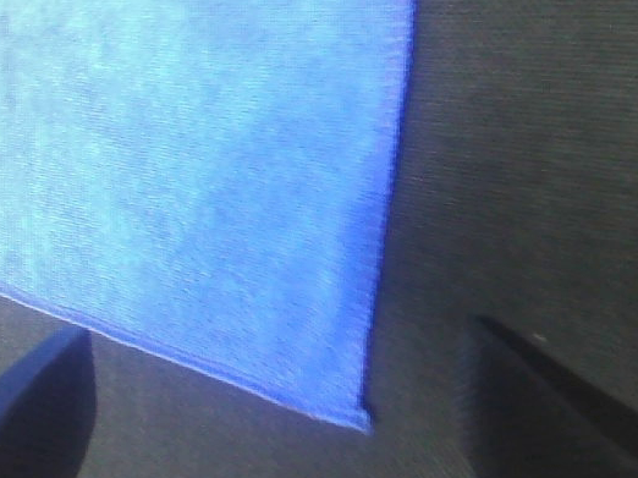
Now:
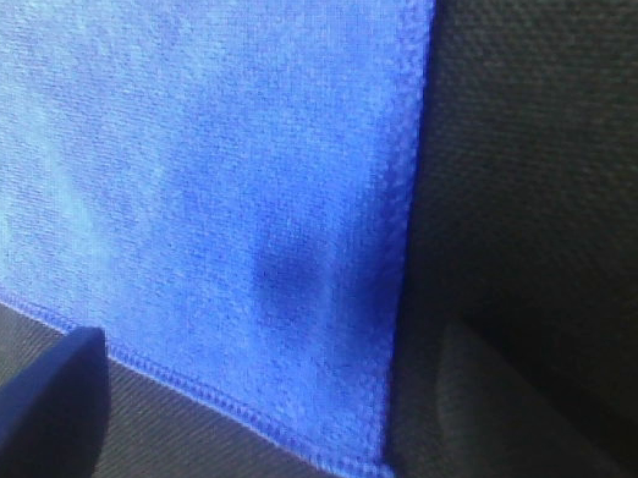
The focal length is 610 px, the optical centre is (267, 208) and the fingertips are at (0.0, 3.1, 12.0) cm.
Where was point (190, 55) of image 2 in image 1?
[228, 109]
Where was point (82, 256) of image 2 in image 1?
[115, 264]
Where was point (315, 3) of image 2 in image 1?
[326, 79]
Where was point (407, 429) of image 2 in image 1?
[379, 382]
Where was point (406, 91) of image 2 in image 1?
[386, 138]
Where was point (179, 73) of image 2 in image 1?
[218, 122]
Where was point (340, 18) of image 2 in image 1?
[343, 90]
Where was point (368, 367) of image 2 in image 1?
[352, 336]
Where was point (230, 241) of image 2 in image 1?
[249, 246]
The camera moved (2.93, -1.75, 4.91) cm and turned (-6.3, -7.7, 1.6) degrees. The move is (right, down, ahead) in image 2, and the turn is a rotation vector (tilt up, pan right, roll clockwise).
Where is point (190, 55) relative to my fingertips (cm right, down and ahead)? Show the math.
Match in image 1: (228, 109)
Lens distortion: small
With the camera's turn undone = (228, 109) rotated by (6.3, 7.7, -1.6) degrees = (306, 39)
Shift in x = 306 − 190 = 116 px
Pixels from centre = 306 − 267 = 39 px
Depth = (focal length × move right − pixels from centre × move ahead) / shift = (610 × 2.93 − 39 × 4.91) / 116 = (1787.3 − 191.49) / 116 = 1595.81 / 116 = 13.8 cm
Right of the camera = (x − centre x) × depth / focal length = (190 − 267) × 13.8 / 610 = -1.7 cm
Down from the camera = (y − centre y) × depth / focal length = (55 − 208) × 13.8 / 610 = -3.5 cm
Offset = (right, down, depth) − fingertips = (-1.7, -3.5, 13.8) − (0.0, 3.1, 12.0) = (-1.7, -6.6, 1.8) cm
Would closing now pinch that exact spot? no
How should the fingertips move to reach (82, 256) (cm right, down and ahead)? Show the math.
Match in image 1: (115, 264)
Lens distortion: small
With the camera's turn undone = (115, 264) rotated by (6.3, 7.7, -1.6) degrees = (201, 199)
Shift in x = 201 − 82 = 119 px
Pixels from centre = 201 − 267 = -66 px
Depth = (focal length × move right − pixels from centre × move ahead) / shift = (610 × 2.93 − (-66) × 4.91) / 119 = (1787.3 − (-324.06)) / 119 = 2111.36 / 119 = 17.7 cm
Right of the camera = (x − centre x) × depth / focal length = (82 − 267) × 17.7 / 610 = -5.4 cm
Down from the camera = (y − centre y) × depth / focal length = (256 − 208) × 17.7 / 610 = 1.4 cm
Offset = (right, down, depth) − fingertips = (-5.4, 1.4, 17.7) − (0.0, 3.1, 12.0) = (-5.4, -1.7, 5.7) cm
Would closing now pinch that exact spot? no
